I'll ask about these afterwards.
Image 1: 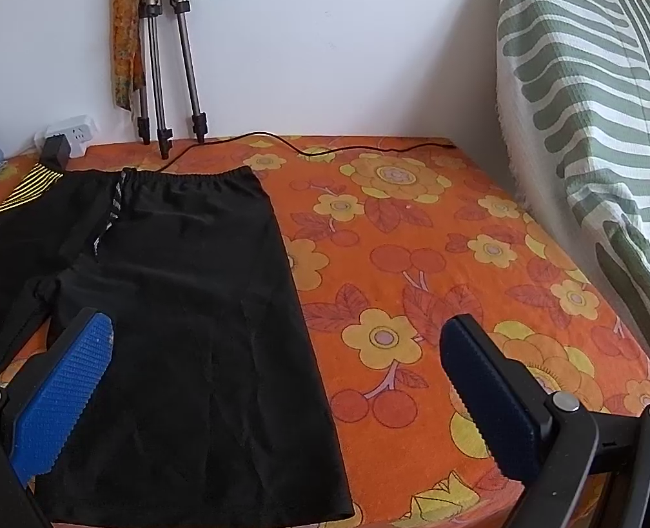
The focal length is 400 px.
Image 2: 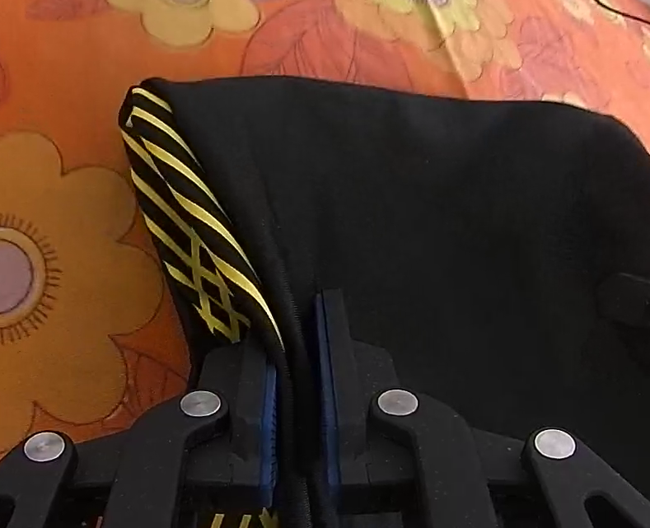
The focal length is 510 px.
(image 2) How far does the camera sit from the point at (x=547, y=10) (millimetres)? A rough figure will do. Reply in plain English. The depth is 352 mm.
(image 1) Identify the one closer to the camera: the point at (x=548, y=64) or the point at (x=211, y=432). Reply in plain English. Going with the point at (x=211, y=432).
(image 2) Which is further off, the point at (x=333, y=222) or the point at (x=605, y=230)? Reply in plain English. That's the point at (x=605, y=230).
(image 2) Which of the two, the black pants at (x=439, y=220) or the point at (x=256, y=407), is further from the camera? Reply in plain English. That would be the black pants at (x=439, y=220).
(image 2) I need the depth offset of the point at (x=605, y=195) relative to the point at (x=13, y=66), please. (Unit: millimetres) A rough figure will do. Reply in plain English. Around 30 mm deeper.
